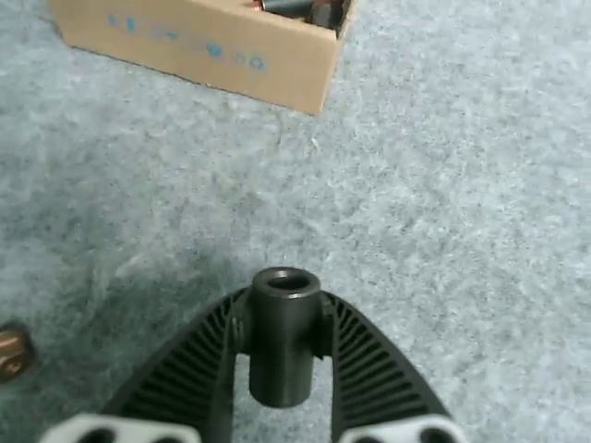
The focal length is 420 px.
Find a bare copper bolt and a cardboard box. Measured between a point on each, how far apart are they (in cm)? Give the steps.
Bare copper bolt: pixel (17, 357), depth ≈ 15.2 cm
Cardboard box: pixel (218, 43), depth ≈ 21.1 cm
Difference across the image ≈ 15.3 cm
Depth difference = 21.1 − 15.2 = 5.9 cm
Straight-line distance = √(difference across the image² + depth difference²) = √(15.3² + 5.9²) = 16.4 cm
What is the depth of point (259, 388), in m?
0.119
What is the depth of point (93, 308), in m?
0.168
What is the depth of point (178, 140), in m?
0.216
